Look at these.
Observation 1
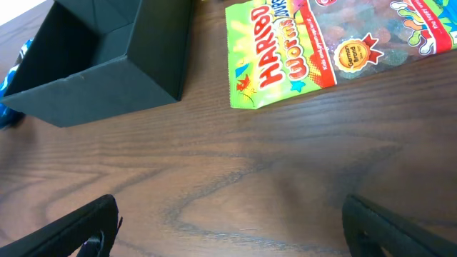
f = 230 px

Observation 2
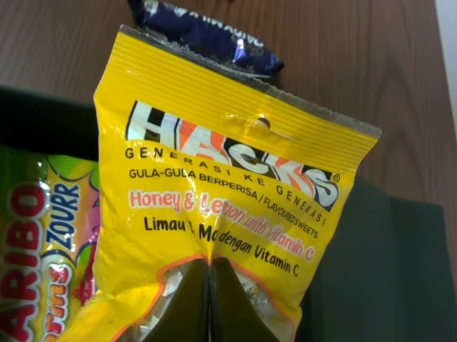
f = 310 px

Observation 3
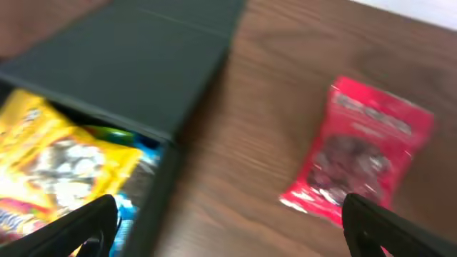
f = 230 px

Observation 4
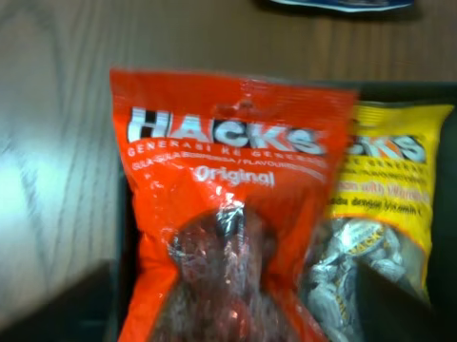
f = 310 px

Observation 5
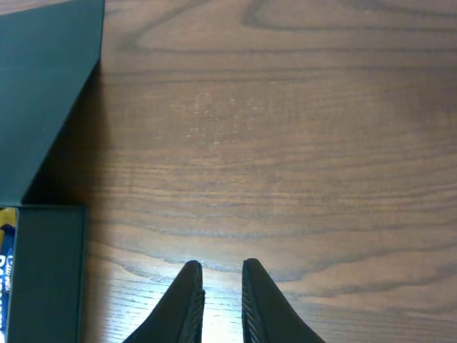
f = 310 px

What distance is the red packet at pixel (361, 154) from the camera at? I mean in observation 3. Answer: Somewhere near 0.250m.
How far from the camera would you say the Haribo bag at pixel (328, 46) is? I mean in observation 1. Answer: Estimated at 0.191m.
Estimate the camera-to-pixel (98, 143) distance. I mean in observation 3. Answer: Its depth is about 0.239m.
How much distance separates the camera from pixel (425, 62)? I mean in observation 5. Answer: Approximately 0.253m.
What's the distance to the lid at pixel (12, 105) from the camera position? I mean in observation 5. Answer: It's roughly 0.324m from the lens.
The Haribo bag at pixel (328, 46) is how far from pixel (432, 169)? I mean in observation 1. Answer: About 0.113m.
